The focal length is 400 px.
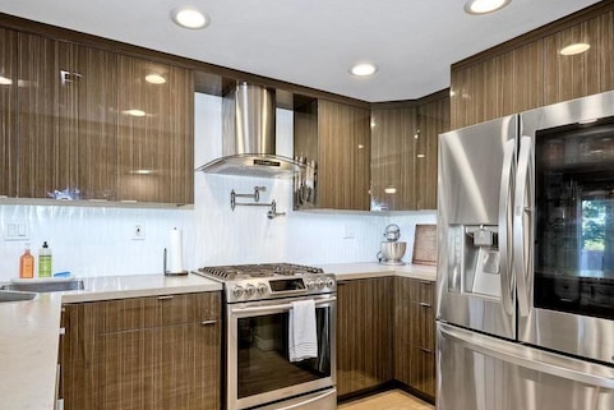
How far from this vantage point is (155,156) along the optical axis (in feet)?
7.57

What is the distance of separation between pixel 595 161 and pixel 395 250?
73.7 inches

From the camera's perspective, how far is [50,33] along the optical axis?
6.55 ft

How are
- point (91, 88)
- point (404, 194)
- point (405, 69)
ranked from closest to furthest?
point (91, 88), point (405, 69), point (404, 194)

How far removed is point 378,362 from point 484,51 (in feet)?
6.96

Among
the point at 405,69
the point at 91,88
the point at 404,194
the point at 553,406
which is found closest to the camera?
the point at 553,406

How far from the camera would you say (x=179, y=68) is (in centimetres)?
240

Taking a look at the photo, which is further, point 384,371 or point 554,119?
point 384,371

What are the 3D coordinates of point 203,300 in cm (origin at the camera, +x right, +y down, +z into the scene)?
(-57, 52, 213)

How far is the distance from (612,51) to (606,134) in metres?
0.46

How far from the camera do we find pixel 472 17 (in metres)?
2.01

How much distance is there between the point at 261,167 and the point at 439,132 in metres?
1.42

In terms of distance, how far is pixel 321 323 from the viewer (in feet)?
8.32

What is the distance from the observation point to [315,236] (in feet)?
10.9

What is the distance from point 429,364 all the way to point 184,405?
1.60m

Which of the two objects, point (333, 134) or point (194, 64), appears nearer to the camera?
point (194, 64)

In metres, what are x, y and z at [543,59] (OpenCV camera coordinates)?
(1.17, -0.73, 2.10)

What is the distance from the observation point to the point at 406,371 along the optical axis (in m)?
2.85

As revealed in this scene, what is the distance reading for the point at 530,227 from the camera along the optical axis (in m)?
1.85

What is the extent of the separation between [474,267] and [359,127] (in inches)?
60.3

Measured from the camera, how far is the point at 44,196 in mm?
1968

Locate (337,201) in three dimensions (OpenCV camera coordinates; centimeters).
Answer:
(23, -3, 309)

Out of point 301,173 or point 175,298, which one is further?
point 301,173
